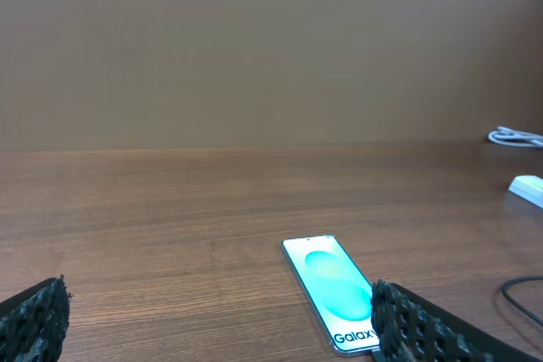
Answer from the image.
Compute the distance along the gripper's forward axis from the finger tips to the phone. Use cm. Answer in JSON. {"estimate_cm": 16.9}
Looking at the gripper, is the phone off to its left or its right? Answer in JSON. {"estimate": "right"}
